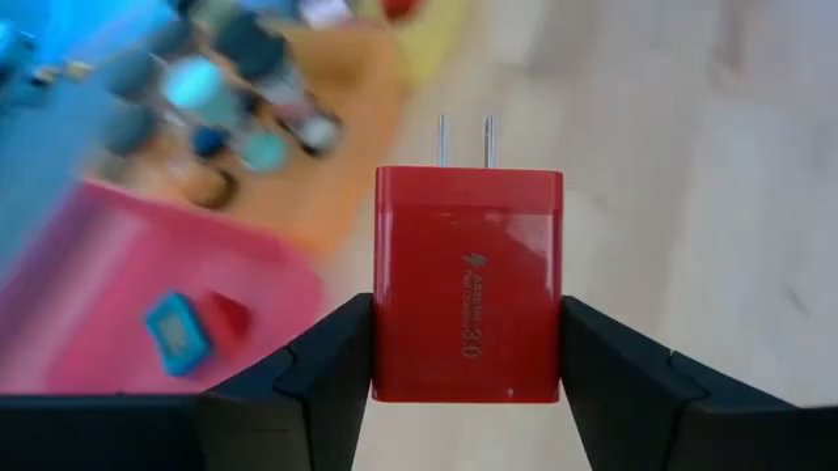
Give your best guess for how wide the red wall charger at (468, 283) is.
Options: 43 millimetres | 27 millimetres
43 millimetres
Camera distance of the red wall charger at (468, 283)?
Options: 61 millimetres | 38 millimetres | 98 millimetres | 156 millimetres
98 millimetres
